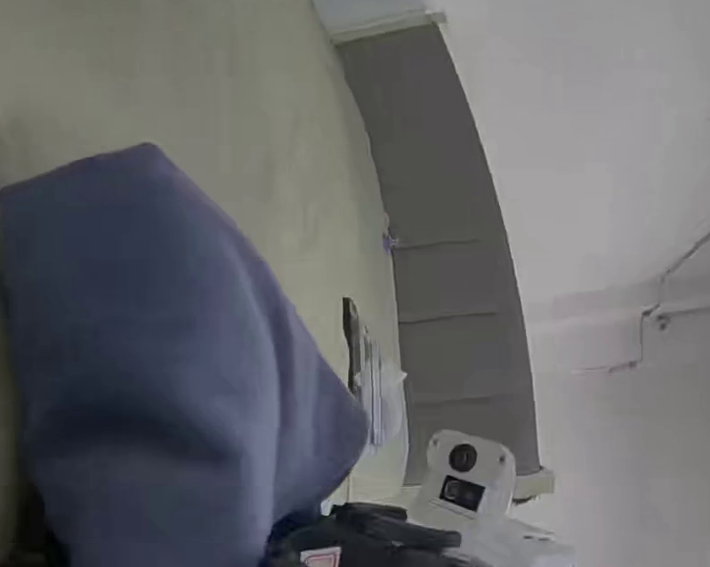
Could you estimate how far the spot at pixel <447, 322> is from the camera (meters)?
1.039m
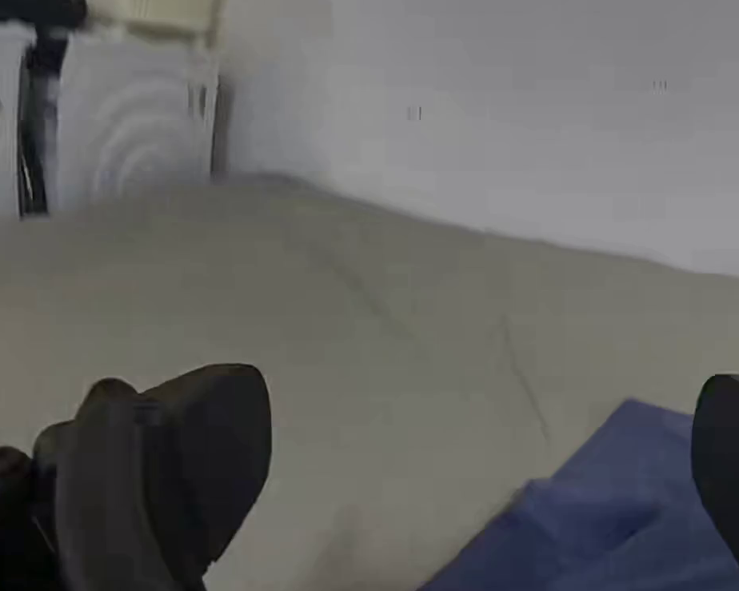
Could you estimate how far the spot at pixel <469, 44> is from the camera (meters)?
1.013m
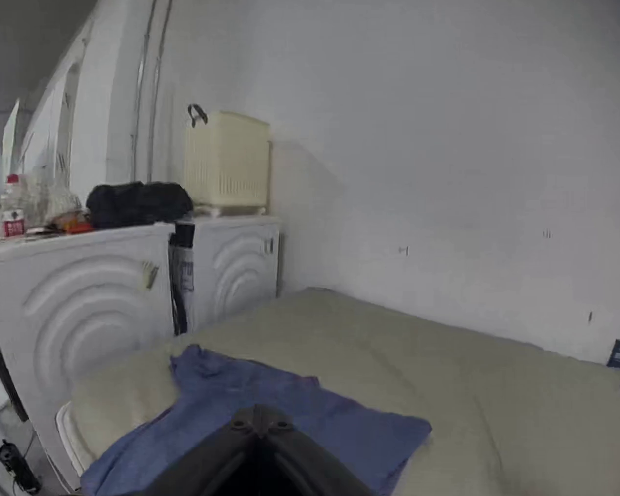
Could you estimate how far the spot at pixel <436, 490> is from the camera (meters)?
0.302m
